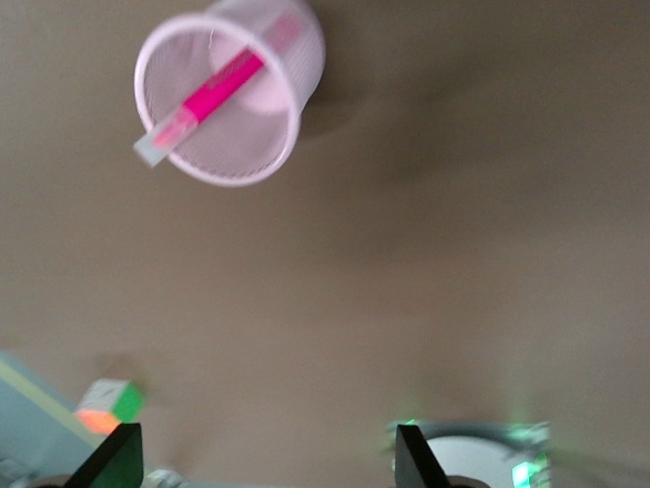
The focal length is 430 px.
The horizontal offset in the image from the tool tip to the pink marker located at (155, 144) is 6.8 centimeters left.
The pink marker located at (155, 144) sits 23.5 centimeters from the camera.
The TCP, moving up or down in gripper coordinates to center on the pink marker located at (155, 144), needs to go 12.5 centimeters up.
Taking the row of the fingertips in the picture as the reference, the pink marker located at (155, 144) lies above it.
